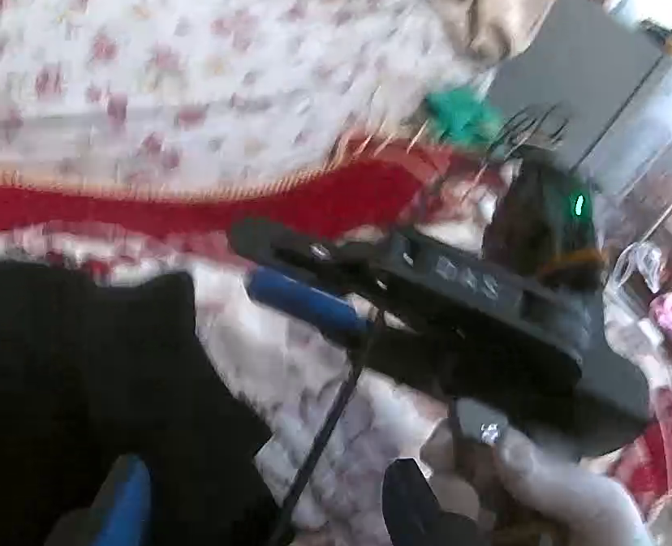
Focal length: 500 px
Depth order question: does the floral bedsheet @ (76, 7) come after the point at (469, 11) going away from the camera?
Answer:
nope
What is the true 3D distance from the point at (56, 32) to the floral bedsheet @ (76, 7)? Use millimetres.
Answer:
34 mm
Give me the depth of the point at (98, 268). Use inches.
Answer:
12 in
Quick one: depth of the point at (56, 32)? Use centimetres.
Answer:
35 cm
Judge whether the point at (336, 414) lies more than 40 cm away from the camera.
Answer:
nope
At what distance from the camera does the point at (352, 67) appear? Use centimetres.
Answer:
60 cm
